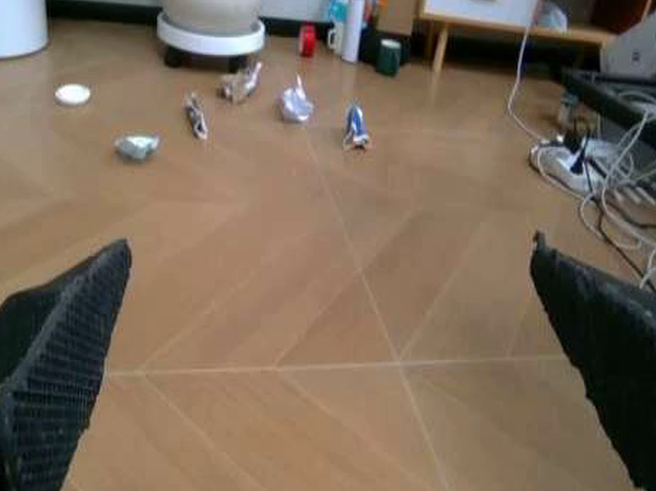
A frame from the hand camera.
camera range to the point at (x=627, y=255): 45 inches
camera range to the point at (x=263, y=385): 27 inches
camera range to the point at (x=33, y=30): 59 inches
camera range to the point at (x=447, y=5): 76 inches
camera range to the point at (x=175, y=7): 60 inches
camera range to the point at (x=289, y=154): 49 inches
